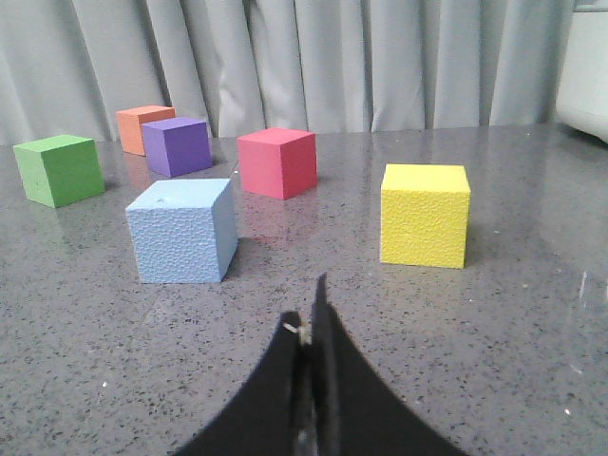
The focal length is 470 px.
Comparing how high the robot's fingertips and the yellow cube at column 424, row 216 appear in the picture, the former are lower.
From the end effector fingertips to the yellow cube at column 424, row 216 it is 23 centimetres.
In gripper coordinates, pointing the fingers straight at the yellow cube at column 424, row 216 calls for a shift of 8 centimetres right and 4 centimetres down.
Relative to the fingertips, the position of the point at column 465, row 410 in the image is lower.
